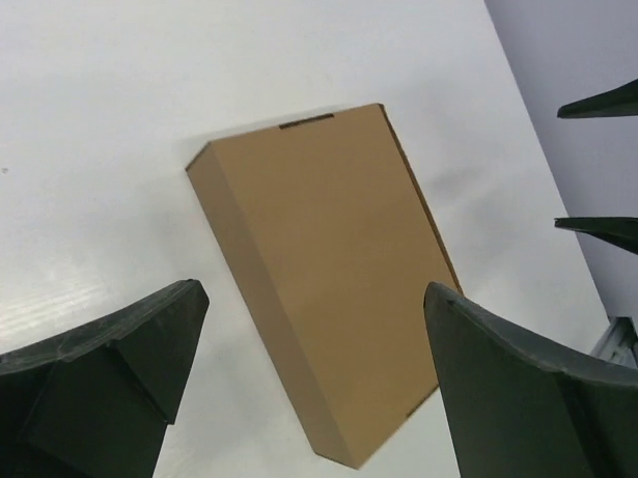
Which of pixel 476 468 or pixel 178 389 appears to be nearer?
pixel 476 468

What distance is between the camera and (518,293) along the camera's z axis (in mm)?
560

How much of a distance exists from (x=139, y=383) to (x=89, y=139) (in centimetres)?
25.4

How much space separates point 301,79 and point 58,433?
0.403m

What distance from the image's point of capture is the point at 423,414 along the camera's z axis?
0.418m

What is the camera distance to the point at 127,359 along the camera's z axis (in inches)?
3.73

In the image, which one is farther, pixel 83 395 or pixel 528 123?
pixel 528 123

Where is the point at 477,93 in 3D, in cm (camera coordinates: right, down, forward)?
(24.1, -22.0, 61.1)

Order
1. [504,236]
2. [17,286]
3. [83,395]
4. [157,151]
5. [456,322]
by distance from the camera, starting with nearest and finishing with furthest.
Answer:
[83,395], [456,322], [17,286], [157,151], [504,236]

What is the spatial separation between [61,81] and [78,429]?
0.980 feet

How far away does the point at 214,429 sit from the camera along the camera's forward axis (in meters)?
0.301

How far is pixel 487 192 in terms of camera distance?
56.8 centimetres

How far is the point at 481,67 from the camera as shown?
63.6 cm

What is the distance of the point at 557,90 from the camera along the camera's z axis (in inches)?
27.61

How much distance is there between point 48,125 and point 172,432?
0.761 ft

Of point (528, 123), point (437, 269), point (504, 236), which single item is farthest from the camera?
point (528, 123)

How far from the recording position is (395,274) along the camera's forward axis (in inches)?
13.94

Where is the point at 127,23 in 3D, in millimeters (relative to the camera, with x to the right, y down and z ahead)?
(-156, -175, 330)

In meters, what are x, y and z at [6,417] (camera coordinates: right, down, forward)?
(-0.047, 0.027, 0.060)

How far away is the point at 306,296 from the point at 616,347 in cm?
68.6

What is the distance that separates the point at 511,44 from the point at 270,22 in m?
0.531

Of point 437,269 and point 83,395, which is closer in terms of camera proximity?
point 83,395

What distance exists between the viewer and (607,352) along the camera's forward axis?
677 mm
